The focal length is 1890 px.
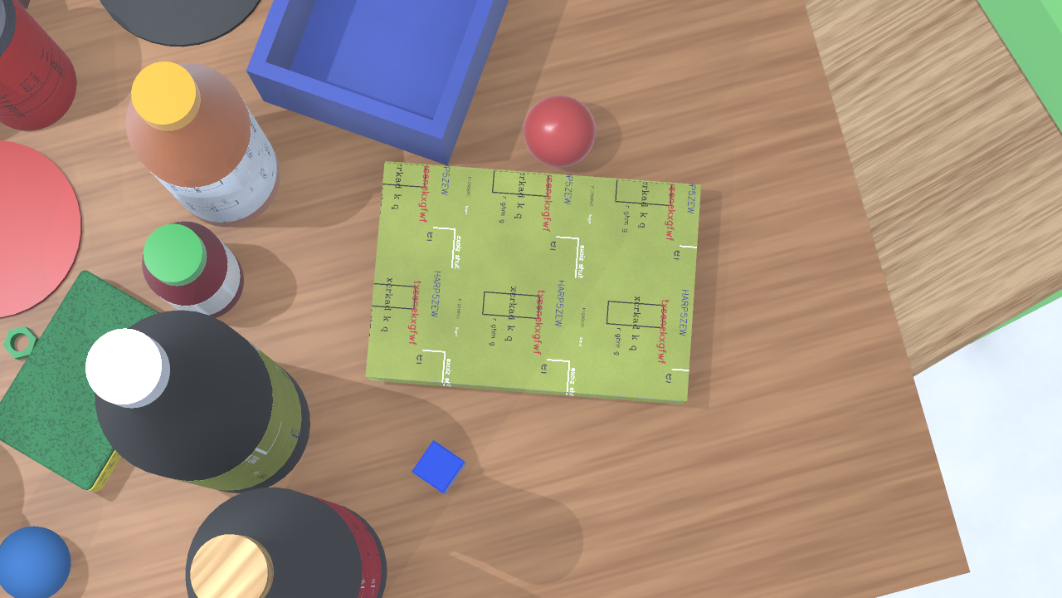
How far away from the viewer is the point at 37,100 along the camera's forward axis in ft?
3.33

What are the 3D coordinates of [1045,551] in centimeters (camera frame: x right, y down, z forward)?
(45.6, 22.3, 167.2)

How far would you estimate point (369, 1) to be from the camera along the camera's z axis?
1070 millimetres

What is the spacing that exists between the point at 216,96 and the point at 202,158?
0.03 metres

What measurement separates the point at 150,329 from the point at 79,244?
0.24 metres

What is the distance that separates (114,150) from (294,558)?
1.157ft

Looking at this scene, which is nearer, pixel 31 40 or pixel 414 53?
pixel 31 40

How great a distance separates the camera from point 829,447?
3.403 feet

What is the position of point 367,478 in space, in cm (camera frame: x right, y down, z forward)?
(-9.0, 9.9, 103.5)

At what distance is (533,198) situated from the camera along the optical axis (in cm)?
103.6

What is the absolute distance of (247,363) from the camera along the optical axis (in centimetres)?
85.0

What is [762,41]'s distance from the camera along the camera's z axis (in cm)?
107.0

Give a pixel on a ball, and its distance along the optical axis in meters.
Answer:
[33,563], 0.990 meters

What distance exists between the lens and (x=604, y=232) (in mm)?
1034

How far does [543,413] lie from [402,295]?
0.331 feet

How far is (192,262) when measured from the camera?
3.137ft

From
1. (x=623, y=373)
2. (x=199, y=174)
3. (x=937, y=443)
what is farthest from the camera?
(x=937, y=443)

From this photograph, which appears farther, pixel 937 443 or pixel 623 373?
pixel 937 443
